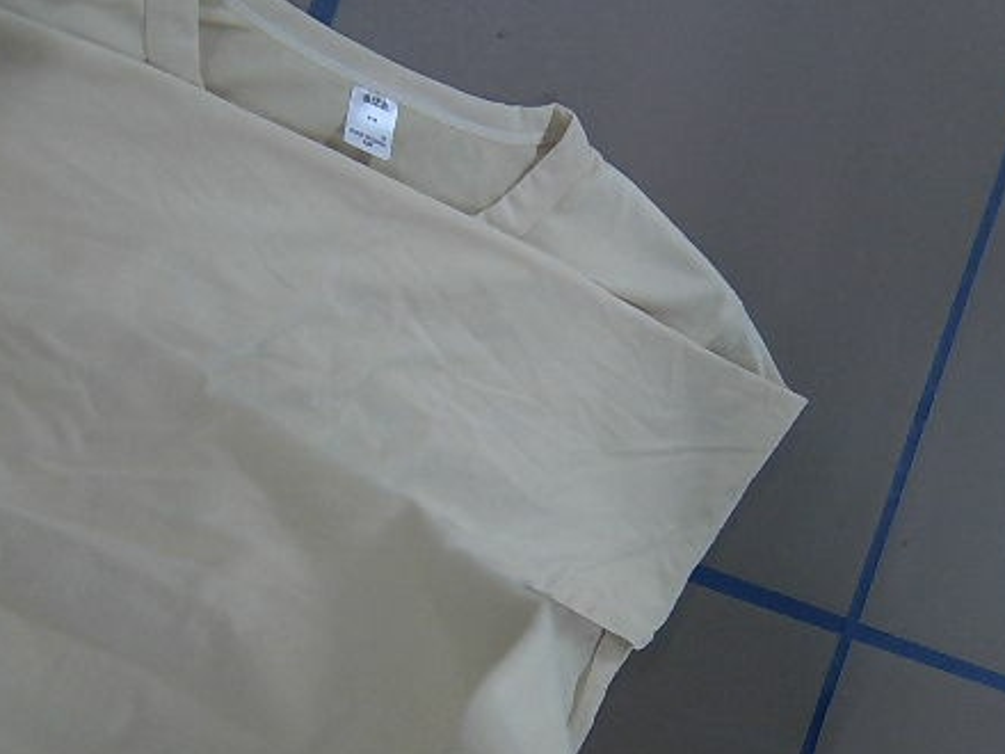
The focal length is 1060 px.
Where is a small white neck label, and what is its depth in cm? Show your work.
Location: (373, 110)
Endpoints: (366, 151), (375, 92)
Size in the image = √((375 - 366)² + (151 - 92)²) = 60 px
Actual size ≈ 2.4 cm
Distance = focal length · actual size / size in the image = 1060 · 2.4 / 60 = 42.4 cm
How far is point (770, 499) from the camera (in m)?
0.558
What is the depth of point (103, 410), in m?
0.378
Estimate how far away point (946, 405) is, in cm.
61.7
